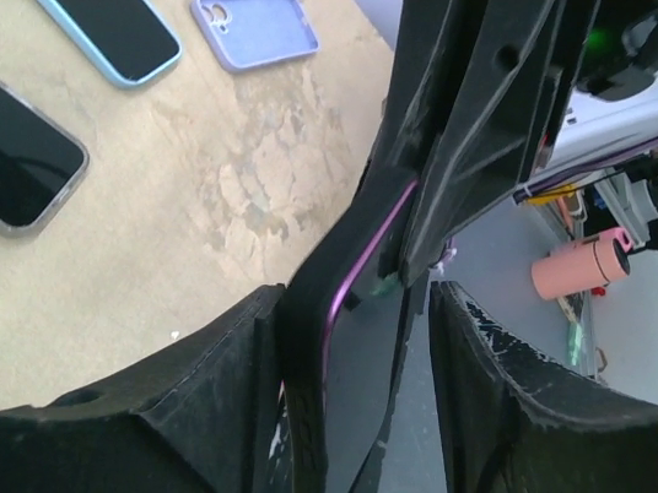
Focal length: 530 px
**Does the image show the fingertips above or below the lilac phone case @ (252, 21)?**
below

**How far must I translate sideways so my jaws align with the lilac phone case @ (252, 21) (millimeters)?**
left: 128

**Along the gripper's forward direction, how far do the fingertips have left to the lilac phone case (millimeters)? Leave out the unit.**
407

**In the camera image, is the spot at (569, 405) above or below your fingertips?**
below

